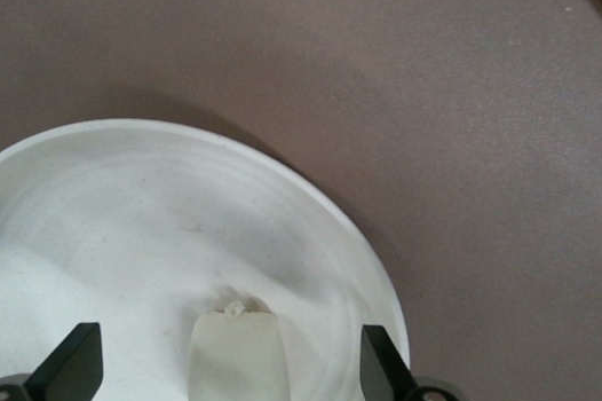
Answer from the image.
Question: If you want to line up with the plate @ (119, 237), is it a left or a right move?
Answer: left

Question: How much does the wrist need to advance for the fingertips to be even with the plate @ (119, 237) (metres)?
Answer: 0.024 m

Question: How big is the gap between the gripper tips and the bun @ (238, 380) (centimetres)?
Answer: 1.1 cm

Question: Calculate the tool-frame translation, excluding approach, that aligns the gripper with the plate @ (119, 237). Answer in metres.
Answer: 0.048 m to the left / 0.038 m up

